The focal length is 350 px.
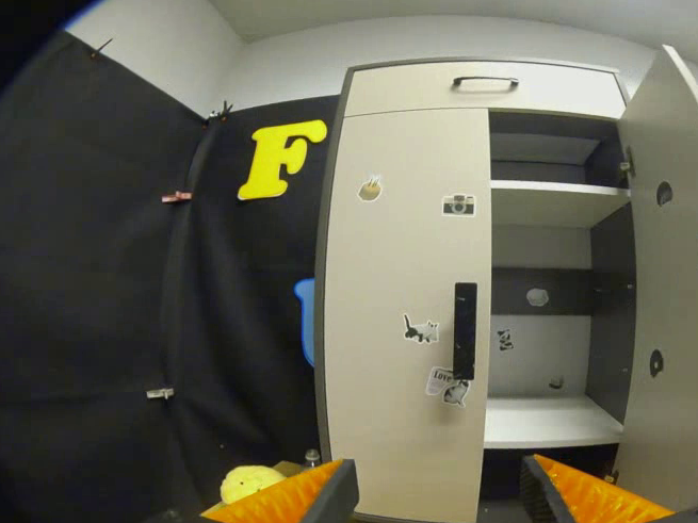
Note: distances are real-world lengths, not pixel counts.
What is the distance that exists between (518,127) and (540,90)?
9.8cm

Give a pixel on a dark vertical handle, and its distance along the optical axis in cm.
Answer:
(465,330), 41.7 cm

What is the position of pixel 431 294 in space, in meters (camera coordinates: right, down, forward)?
(0.117, 0.054, 0.477)

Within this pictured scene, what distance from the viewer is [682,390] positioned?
21.1 cm

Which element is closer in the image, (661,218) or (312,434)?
(661,218)

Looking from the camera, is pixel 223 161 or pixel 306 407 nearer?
pixel 306 407

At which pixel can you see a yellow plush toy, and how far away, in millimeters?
(250, 480), 678 millimeters

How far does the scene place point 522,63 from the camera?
487 mm

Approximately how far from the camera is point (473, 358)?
0.407 m

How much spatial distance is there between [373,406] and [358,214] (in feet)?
1.124

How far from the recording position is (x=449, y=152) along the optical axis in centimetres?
50.1

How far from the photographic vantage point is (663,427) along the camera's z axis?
23.0 centimetres

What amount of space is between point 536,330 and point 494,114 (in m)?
0.536

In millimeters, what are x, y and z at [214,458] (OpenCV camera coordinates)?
(-544, 761, 982)

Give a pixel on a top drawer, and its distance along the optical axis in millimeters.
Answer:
[484,82], 506 millimeters

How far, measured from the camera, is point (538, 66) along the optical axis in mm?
474

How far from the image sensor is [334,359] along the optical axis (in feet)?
1.704

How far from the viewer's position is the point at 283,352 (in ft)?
3.201

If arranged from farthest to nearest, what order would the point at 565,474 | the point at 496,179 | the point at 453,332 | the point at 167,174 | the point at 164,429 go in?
the point at 167,174
the point at 164,429
the point at 496,179
the point at 453,332
the point at 565,474

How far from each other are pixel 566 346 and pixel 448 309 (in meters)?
0.411
